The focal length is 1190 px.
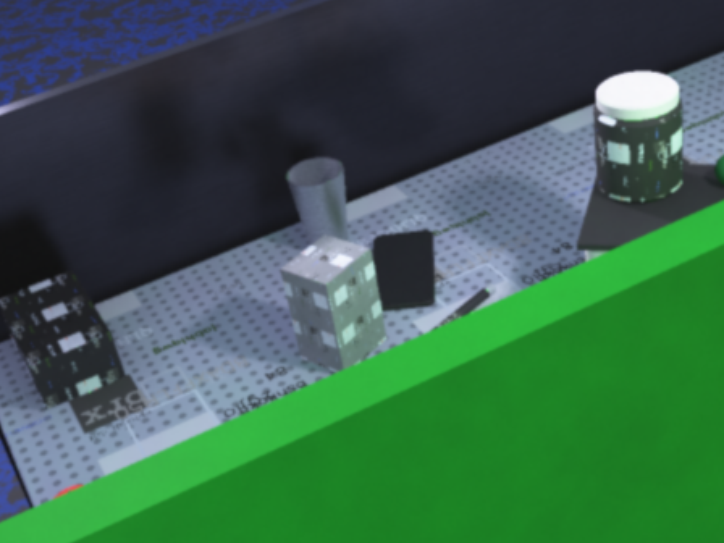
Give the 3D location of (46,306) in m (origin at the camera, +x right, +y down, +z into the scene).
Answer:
(-0.368, 0.040, 1.378)

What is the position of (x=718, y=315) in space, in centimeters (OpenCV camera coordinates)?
(11.9, 1.5, 40.1)

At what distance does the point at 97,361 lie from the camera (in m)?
1.322

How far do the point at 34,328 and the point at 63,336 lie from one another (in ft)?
0.150

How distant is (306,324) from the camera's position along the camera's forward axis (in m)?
1.283

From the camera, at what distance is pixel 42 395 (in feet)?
4.292

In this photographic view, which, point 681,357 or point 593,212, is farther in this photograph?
point 593,212

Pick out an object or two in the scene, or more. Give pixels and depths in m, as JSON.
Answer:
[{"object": "jar", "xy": [639, 136], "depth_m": 1.177}, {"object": "cup", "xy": [320, 197], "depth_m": 1.436}, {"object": "phone", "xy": [404, 270], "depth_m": 1.425}]

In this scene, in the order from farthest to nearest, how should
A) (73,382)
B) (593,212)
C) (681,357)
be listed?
(73,382)
(593,212)
(681,357)

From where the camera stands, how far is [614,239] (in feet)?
3.867

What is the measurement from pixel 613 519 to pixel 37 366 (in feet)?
3.185

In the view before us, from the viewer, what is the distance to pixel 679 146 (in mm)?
1204

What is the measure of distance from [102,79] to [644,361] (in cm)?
107.9

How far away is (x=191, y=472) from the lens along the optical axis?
0.335 metres

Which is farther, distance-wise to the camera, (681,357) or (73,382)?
(73,382)

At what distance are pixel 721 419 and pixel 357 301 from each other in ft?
2.802

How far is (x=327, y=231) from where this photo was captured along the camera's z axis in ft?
4.819

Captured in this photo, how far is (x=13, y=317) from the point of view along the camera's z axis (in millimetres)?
1369
